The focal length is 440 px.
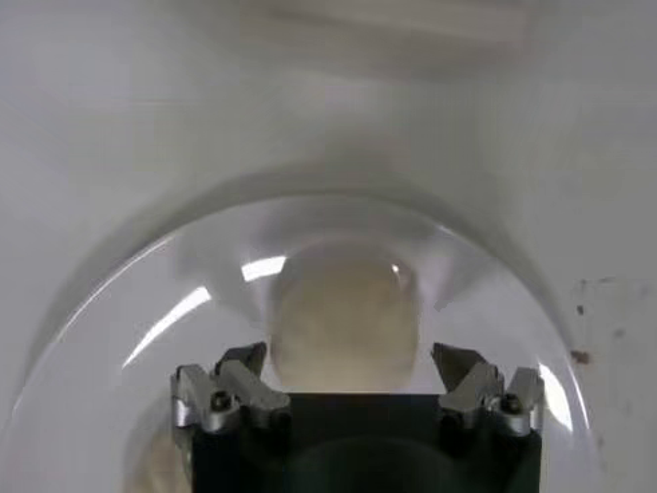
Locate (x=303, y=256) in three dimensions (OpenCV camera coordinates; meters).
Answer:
(-0.014, 0.005, 0.234)

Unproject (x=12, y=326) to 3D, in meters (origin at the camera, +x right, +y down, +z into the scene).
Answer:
(-0.165, 0.042, 0.228)

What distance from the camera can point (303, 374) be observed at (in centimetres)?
25.2

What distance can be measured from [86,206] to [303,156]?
12.0 cm

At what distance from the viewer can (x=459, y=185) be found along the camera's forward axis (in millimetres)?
260

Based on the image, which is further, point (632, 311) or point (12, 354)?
point (632, 311)

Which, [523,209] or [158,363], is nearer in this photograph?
[158,363]

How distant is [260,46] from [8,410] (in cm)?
23.6

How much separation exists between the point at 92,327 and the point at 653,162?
1.128ft

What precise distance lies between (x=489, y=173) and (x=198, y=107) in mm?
173

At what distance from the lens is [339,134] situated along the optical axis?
251 millimetres

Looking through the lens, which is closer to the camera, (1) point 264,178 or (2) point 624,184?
(1) point 264,178

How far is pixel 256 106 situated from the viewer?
245 millimetres

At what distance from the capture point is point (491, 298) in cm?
24.1

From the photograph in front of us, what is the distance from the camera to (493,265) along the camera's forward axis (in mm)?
239

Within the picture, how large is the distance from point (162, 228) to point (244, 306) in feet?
0.201

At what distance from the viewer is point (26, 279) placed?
0.229m

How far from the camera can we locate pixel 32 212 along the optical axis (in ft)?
0.755

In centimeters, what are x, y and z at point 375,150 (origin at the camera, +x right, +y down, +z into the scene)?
(2.7, -5.5, 25.4)

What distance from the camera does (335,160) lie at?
0.821 feet

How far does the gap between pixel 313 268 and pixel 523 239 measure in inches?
5.16
